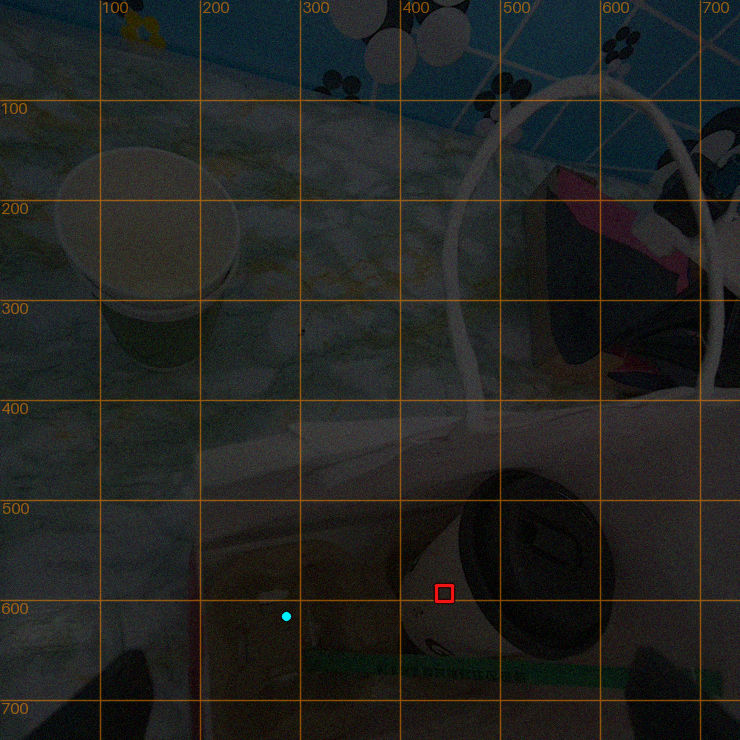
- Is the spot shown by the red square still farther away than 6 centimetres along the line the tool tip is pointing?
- Yes.
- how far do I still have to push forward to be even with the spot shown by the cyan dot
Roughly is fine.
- 16 centimetres along the approach axis.
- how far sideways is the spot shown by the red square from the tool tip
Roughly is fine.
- From here, 4 centimetres right.
